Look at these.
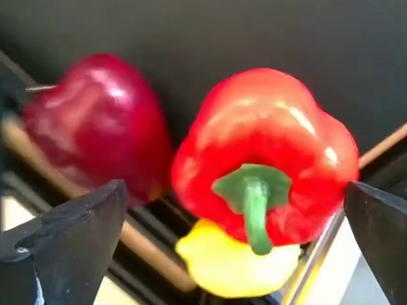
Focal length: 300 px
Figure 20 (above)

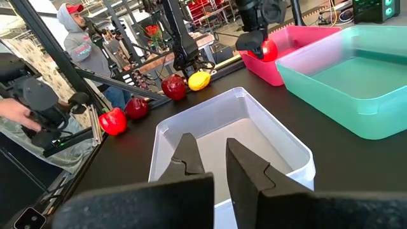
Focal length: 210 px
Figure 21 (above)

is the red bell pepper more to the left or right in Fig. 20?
Right

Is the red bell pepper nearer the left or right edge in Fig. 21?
Left

